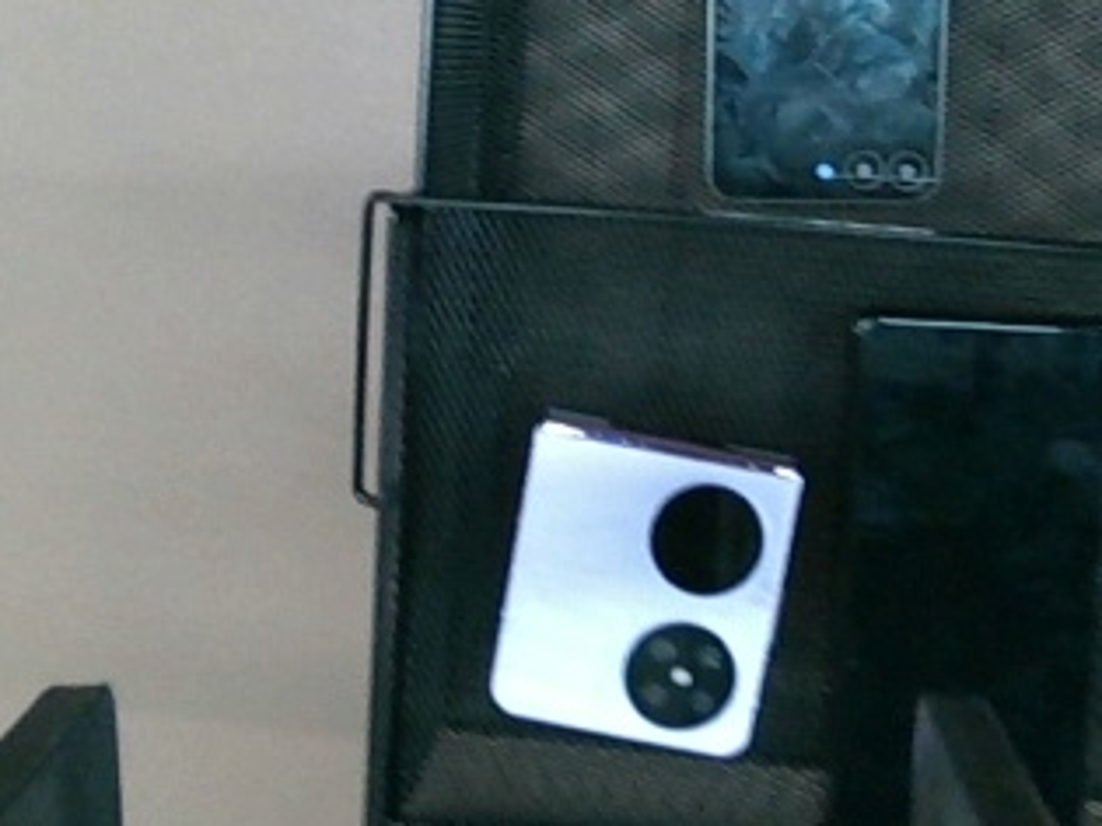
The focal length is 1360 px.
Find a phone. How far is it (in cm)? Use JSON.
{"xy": [830, 22], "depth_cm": 41.5}
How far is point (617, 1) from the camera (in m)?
0.499
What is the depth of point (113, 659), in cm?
54.5
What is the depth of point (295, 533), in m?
0.533
